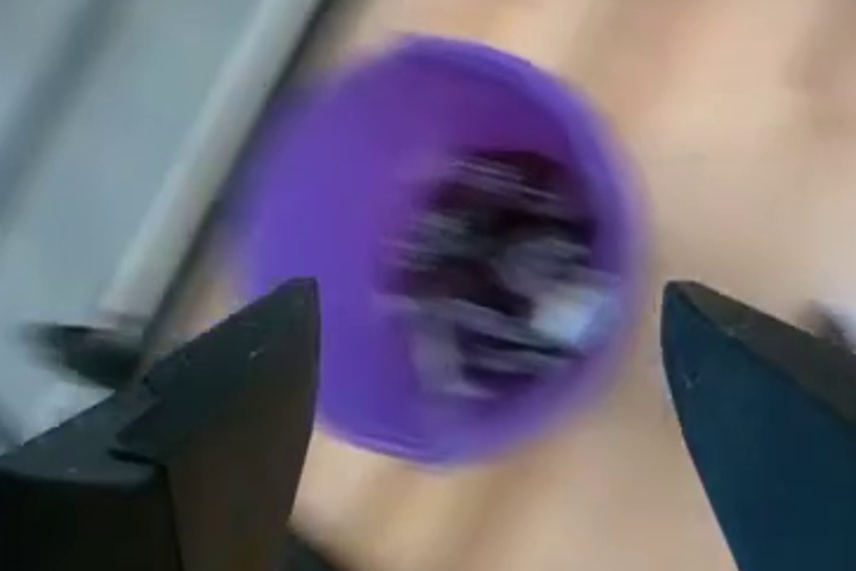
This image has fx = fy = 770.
- fingertips → the purple basket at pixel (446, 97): 214 mm.
